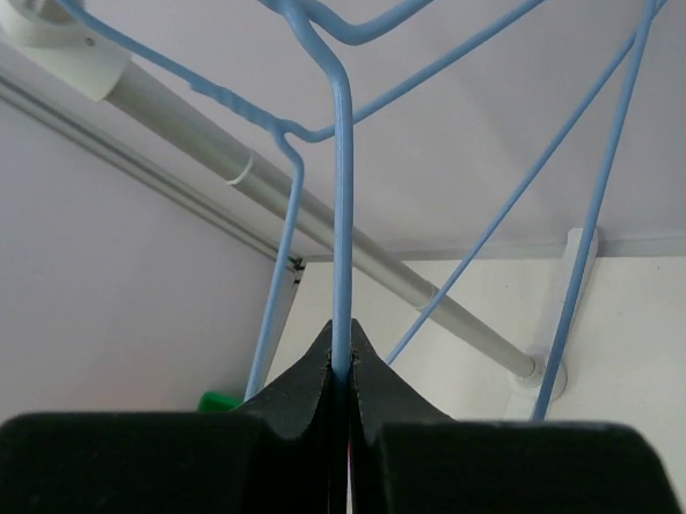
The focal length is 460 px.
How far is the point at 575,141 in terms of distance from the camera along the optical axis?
0.412m

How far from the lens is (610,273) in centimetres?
50.5

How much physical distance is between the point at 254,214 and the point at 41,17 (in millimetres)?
640

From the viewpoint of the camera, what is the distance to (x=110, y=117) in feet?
2.040

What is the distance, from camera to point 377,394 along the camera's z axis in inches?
3.43

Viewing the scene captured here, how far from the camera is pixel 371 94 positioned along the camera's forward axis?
432 mm

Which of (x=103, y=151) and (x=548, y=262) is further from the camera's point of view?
(x=103, y=151)

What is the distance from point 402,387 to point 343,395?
0.013 meters

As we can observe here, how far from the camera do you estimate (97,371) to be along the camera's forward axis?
2.233 ft

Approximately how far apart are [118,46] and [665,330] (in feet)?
1.695

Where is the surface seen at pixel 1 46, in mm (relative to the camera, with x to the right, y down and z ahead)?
(-402, -248, 544)

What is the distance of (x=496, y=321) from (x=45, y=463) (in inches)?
23.05

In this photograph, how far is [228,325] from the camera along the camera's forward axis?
84.2 centimetres

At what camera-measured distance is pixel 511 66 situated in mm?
358

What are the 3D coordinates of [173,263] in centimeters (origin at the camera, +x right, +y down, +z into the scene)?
(-28.6, 1.1, 77.0)

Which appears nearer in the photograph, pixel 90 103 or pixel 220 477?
pixel 220 477

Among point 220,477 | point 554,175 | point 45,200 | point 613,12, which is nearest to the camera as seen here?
point 220,477

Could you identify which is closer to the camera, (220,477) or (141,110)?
(220,477)

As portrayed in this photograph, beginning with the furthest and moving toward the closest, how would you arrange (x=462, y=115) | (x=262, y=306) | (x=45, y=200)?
(x=262, y=306) → (x=45, y=200) → (x=462, y=115)

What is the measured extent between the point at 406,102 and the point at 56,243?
1.736 ft

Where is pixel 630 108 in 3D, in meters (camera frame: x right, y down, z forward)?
(0.231, -0.120, 0.359)

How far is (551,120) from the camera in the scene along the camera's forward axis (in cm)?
39.7

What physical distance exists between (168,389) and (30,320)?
0.235 m
